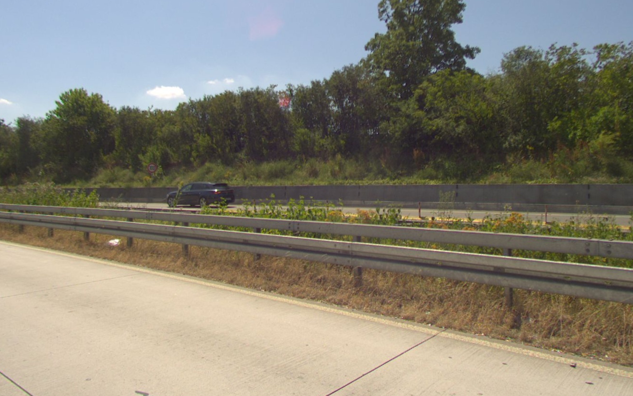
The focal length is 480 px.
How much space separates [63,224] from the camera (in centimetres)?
1164

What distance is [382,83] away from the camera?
26673 millimetres

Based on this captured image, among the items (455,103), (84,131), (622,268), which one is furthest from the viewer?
(84,131)

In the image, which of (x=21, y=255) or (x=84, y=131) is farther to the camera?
(x=84, y=131)

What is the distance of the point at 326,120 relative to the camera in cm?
3104

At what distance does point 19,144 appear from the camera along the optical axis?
49953 millimetres

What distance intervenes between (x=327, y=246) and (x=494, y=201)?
52.0ft

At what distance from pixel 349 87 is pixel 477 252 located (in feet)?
82.1

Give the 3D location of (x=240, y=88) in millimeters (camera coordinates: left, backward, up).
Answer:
(5306, -32893, 7432)

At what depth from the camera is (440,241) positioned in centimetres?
573

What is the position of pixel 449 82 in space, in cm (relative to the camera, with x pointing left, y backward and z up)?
(-683, -2462, 581)

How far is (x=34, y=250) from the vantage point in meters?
10.9

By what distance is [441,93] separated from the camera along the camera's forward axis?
24.2 meters

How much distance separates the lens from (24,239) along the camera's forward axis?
12.4 meters

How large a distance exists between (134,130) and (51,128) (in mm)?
9551

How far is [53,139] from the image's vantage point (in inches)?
1763

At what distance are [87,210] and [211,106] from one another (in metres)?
21.9

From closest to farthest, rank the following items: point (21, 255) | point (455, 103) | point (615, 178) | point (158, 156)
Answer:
point (21, 255) < point (615, 178) < point (455, 103) < point (158, 156)

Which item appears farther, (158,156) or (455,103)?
(158,156)

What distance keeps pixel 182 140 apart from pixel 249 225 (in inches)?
1190

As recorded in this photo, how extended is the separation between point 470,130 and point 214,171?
17.4 m

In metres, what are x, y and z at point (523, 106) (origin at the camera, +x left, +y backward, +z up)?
(-10.00, -23.27, 4.34)

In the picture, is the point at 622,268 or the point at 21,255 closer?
the point at 622,268
